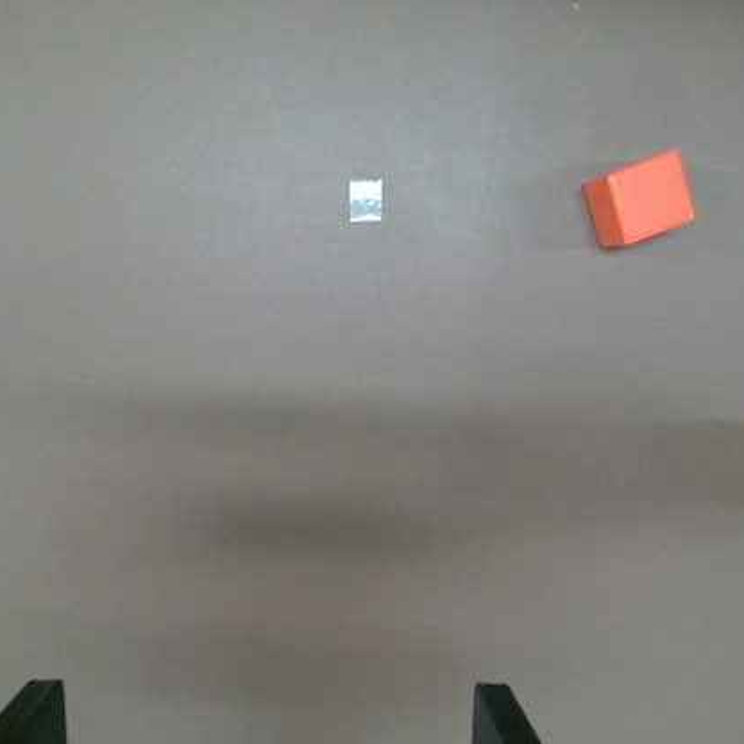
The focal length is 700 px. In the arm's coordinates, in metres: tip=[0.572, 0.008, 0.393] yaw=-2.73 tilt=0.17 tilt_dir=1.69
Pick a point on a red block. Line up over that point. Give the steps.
Red block: at (641, 201)
Spot straight below the gripper: (326, 388)
Offset right in the picture ~ 0.218 m
Offset up in the picture ~ 0.135 m
Picture right, in the arm's axes = (cos(yaw), sin(yaw)) = (cos(-2.73), sin(-2.73)) = (-0.916, -0.400)
Picture up, in the arm's axes = (-sin(yaw), cos(yaw)) = (0.400, -0.916)
Move = offset right * picture right + offset up * picture up = 0.218 * (-0.916, -0.400) + 0.135 * (0.400, -0.916) = (-0.146, -0.211) m
New position = tip + move = (0.572, 0.008) + (-0.146, -0.211) = (0.426, -0.203) m
Length of the move = sqrt((-0.146)**2 + (-0.211)**2) = 0.257 m
Lined up before moving (within 0.02 m)? 0.257 >= 0.02, so no
